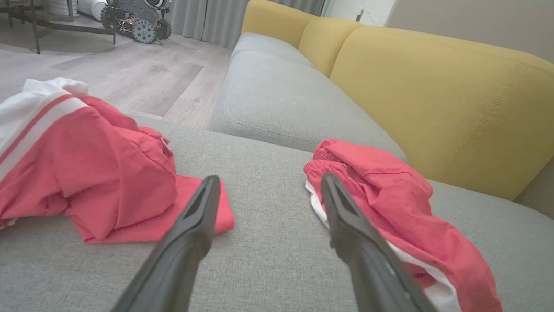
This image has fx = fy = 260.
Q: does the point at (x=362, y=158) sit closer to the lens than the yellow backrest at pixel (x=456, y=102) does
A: yep
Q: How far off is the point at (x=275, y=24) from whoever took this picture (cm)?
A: 258
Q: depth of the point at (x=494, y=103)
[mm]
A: 610
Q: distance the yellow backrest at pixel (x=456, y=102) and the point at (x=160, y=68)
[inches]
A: 74
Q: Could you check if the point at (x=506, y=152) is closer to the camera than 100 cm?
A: yep
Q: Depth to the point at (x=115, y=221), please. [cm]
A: 20
